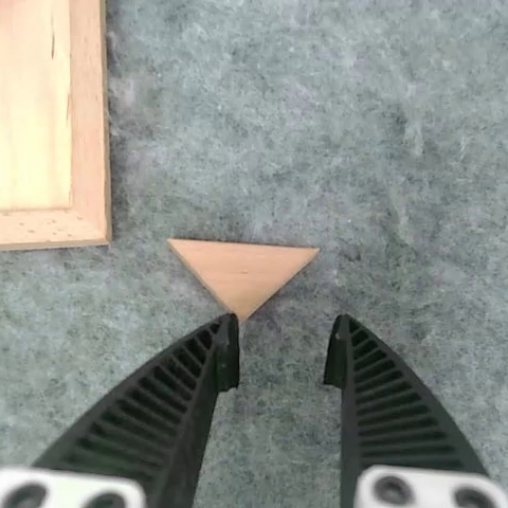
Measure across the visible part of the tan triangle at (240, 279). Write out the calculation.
Actual size ≈ 2.3 cm
Opposite edges: (238, 317), (243, 243)
Size in pixels = √((243 - 238)² + (317 - 243)²) = 74 px
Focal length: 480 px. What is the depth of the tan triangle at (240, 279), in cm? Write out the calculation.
Depth = focal length · actual size / size in pixels = 480 · 2.3 / 74 = 14.9 cm
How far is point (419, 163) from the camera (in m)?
0.176
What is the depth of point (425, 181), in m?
0.175
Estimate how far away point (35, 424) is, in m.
0.140
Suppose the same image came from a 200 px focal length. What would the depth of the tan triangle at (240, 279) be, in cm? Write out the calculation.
Depth = focal length · actual size / size in pixels = 200 · 2.3 / 74 = 6.2 cm
